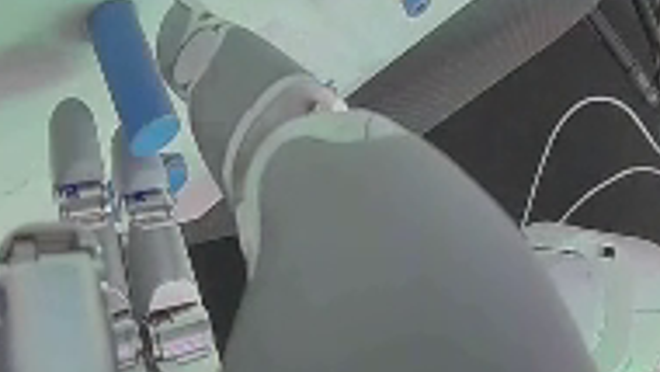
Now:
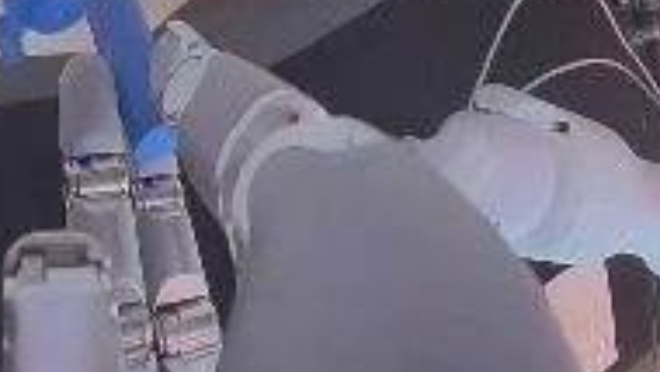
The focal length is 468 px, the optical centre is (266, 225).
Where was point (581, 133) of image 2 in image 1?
[626, 254]
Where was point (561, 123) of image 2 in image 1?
[605, 248]
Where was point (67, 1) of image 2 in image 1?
hidden
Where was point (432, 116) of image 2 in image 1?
hidden
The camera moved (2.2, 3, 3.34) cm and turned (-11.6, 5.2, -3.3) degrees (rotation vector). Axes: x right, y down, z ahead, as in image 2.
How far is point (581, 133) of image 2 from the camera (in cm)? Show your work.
In image 1: (626, 254)
Lens distortion: too large to triangulate
Estimated depth ≈ 35.7 cm
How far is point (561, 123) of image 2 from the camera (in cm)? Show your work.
In image 1: (605, 248)
Lens distortion: too large to triangulate
Estimated depth ≈ 35.8 cm
